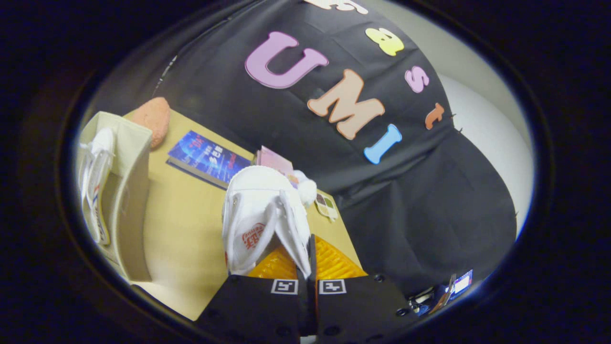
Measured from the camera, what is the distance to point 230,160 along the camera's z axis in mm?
488

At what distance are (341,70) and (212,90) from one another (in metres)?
0.61

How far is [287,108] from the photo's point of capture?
0.66 metres

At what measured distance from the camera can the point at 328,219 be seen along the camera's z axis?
729 mm

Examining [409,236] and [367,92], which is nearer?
[367,92]

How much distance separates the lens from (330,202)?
2.823ft

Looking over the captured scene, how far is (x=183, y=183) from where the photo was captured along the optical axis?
0.33m

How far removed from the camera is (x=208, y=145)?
1.457 ft

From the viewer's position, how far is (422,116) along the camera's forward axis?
79.7 centimetres

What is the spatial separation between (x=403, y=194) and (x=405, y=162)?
0.919 ft

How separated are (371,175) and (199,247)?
41.35 inches

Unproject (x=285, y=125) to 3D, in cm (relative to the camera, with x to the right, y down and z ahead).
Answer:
(-11.6, -29.2, 72.5)

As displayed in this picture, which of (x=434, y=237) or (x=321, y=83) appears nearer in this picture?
(x=321, y=83)

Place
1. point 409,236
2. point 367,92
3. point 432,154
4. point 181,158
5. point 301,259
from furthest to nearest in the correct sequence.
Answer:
point 432,154
point 409,236
point 367,92
point 181,158
point 301,259

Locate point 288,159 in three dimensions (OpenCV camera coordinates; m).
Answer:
(-0.115, -0.119, 0.863)

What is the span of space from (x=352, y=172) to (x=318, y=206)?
410 millimetres

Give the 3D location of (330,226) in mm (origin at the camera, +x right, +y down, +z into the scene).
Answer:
(99, 256, 690)

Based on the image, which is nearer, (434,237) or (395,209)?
(434,237)

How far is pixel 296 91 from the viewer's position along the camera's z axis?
613 millimetres

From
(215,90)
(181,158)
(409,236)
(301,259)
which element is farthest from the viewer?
(409,236)

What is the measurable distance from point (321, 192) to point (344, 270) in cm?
82.3

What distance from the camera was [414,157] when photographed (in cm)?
100.6

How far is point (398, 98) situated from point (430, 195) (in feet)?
2.58
